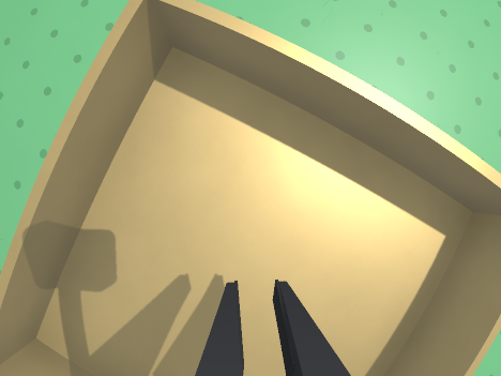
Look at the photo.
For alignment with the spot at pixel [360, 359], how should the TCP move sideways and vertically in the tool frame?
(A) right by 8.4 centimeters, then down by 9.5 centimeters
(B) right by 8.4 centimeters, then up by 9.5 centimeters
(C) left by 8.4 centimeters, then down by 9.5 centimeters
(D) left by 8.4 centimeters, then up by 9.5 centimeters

A

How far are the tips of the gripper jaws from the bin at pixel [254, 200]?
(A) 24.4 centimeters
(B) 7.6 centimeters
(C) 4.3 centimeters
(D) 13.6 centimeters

B

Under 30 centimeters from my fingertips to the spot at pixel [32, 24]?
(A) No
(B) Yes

B

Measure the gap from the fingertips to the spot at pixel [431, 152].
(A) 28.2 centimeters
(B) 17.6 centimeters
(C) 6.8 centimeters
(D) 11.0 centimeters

D

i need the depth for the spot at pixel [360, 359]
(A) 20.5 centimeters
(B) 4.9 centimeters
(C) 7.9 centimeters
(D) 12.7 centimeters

A

